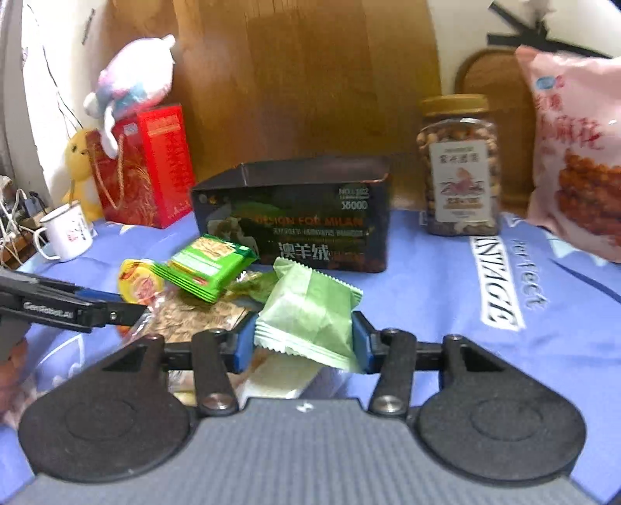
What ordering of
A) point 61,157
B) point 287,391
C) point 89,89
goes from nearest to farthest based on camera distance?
point 287,391 < point 89,89 < point 61,157

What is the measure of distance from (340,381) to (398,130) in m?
0.329

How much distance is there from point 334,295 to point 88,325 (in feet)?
0.511

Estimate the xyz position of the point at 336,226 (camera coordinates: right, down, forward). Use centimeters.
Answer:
(3.0, -1.9, 24.6)

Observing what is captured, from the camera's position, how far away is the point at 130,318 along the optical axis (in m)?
0.188

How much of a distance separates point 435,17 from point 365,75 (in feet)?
0.440

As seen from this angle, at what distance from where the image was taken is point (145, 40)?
34.2 centimetres

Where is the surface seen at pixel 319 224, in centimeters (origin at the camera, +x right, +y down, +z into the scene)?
(1.5, -2.1, 25.1)

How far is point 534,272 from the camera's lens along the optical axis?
19.0 centimetres

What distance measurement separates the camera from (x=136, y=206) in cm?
44.1

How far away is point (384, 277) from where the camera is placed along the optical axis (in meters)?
0.245

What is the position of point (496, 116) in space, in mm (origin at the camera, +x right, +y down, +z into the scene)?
(249, -169, 279)

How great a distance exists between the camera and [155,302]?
0.226 m

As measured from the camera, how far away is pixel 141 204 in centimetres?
43.4

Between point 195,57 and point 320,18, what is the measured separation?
230 mm

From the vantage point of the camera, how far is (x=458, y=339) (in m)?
0.082

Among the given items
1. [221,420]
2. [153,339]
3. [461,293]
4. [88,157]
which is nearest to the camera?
[221,420]

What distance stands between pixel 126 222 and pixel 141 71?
0.912 ft

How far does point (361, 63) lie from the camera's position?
1.039 ft

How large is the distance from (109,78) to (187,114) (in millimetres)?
171

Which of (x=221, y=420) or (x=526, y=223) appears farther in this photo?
(x=526, y=223)

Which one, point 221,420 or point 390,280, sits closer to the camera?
point 221,420

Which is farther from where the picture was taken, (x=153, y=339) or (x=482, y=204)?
(x=482, y=204)
